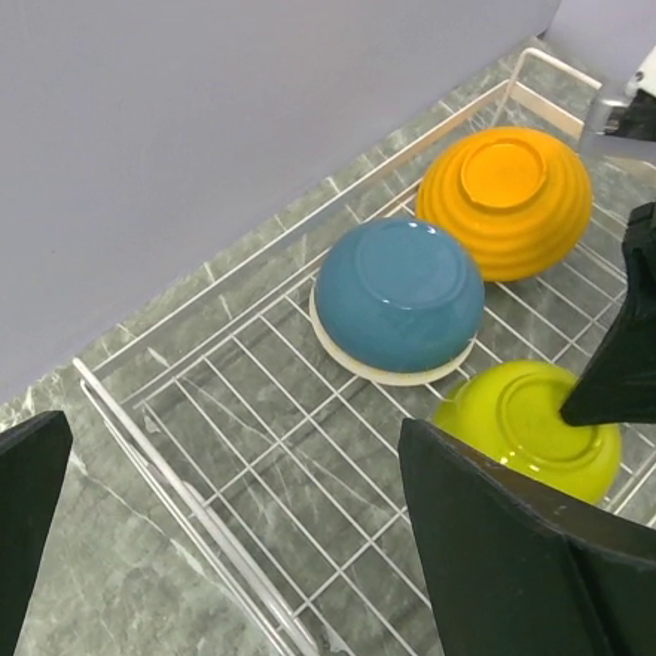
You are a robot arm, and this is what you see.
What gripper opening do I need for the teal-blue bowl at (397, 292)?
Looks like 112 mm.
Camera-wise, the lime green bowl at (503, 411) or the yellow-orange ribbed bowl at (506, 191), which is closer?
The nearer one is the lime green bowl.
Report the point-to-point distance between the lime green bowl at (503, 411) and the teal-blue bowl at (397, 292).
Straight line: 95 mm.
